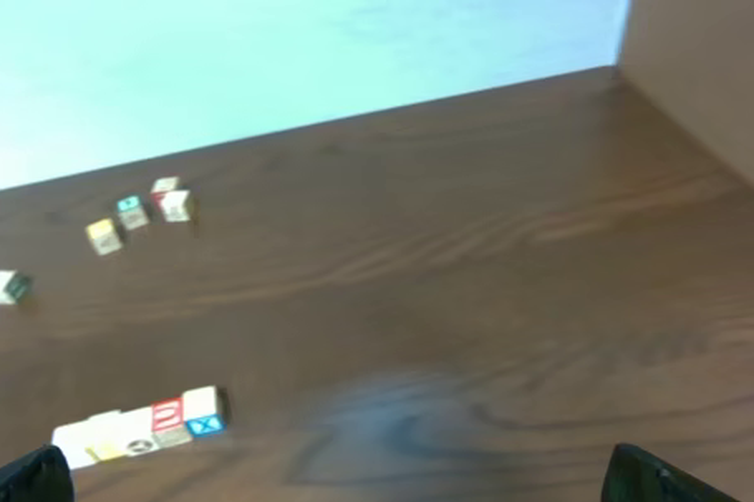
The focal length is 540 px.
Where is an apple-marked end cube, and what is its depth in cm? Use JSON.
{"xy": [203, 400], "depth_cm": 49.1}
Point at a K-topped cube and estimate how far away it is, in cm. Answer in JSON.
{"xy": [128, 207], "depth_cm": 71.0}
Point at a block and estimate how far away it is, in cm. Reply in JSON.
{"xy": [7, 284], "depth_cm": 64.4}
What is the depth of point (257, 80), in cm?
77.3
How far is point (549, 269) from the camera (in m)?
0.57
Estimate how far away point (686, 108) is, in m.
0.69
